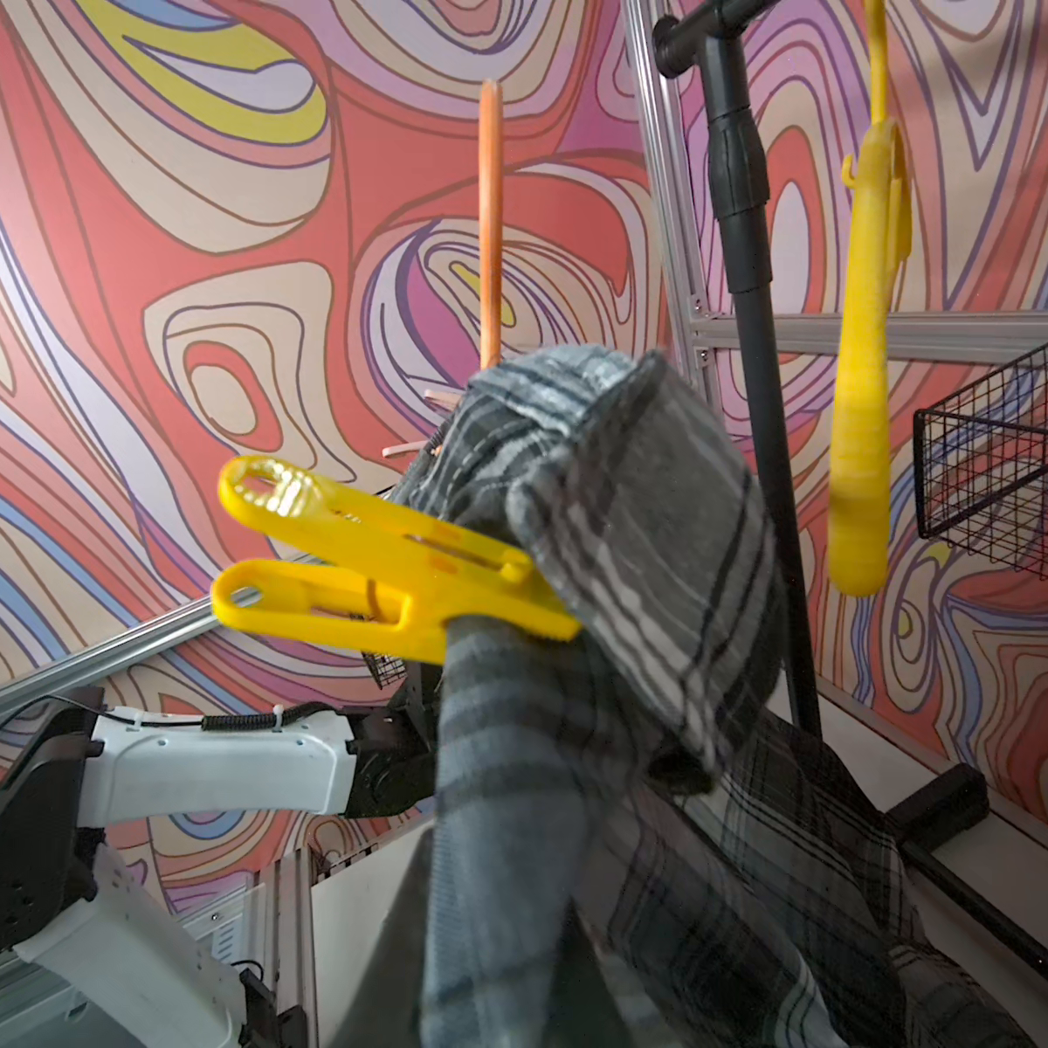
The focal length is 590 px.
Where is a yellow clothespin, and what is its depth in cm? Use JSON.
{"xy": [415, 573], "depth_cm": 8.5}
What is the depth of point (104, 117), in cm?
55.3
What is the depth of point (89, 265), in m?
0.581
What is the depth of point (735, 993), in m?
0.062
